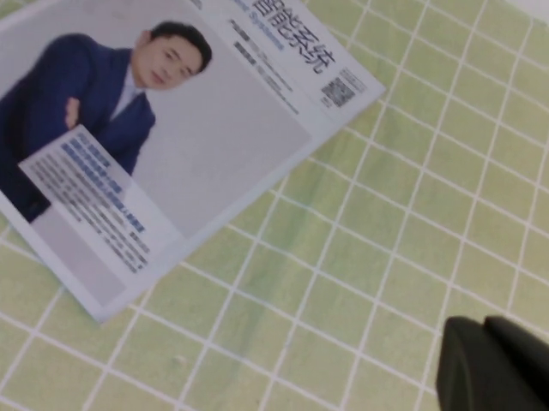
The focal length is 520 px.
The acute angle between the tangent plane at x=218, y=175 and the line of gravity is 89 deg.
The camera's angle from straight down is 25 deg.
